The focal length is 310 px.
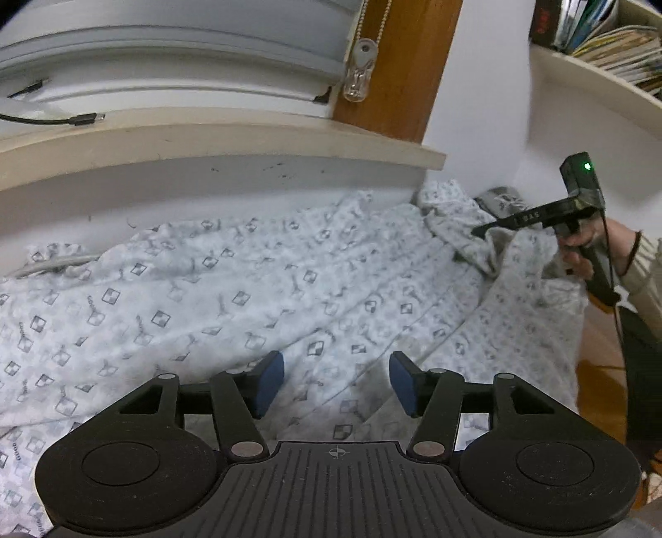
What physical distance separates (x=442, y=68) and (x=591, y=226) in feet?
0.928

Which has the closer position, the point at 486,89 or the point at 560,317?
the point at 560,317

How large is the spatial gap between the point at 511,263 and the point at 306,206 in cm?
24.9

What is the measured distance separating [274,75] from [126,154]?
23.3cm

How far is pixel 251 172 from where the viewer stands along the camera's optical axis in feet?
0.916

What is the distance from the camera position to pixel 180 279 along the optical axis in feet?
0.601

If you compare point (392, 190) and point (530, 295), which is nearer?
point (530, 295)

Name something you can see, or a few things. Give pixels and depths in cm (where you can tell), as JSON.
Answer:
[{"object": "window sill", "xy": [215, 143]}, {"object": "patterned white garment", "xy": [232, 286], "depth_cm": 19.9}]

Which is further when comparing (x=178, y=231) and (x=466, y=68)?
(x=466, y=68)

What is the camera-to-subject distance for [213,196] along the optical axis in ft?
0.866

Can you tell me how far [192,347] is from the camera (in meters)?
0.154

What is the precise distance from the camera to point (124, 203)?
0.677 ft

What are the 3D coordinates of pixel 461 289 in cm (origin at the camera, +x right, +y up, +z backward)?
(12.6, -0.7, -29.7)

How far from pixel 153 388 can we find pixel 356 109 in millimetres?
405

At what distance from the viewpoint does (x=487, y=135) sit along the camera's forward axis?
0.545 meters

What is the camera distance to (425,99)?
35.2 centimetres

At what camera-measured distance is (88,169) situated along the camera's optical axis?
14.0cm

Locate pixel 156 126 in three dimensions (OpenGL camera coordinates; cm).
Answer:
(-12.1, 10.3, -16.1)
